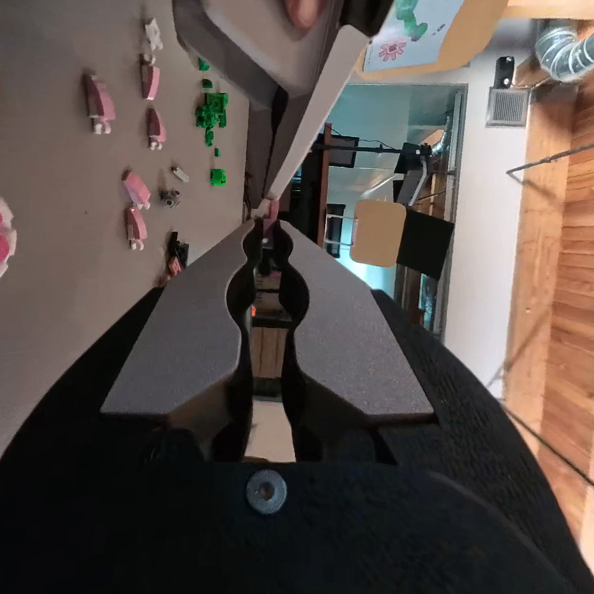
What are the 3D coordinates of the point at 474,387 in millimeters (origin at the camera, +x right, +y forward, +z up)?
(35, 75, -17)

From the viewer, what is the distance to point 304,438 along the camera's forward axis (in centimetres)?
47.6

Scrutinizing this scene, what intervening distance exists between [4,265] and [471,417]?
119 millimetres

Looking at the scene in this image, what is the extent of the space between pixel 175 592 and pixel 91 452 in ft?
0.088

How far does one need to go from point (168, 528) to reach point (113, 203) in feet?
0.469

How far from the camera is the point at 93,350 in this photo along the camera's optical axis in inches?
3.00

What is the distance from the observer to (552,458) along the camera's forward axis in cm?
397.2

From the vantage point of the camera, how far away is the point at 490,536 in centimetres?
5.3

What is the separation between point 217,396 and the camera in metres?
0.071

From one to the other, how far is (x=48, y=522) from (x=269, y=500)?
0.101ft

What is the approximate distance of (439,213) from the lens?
4.155 metres

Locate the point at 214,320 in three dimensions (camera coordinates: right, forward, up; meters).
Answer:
(-0.021, 0.085, -0.005)

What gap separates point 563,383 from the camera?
3.802 meters

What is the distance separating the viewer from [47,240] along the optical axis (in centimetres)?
11.2

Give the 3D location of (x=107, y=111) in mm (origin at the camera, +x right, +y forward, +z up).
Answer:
(-77, 124, 76)

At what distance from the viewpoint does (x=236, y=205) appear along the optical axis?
43.2cm
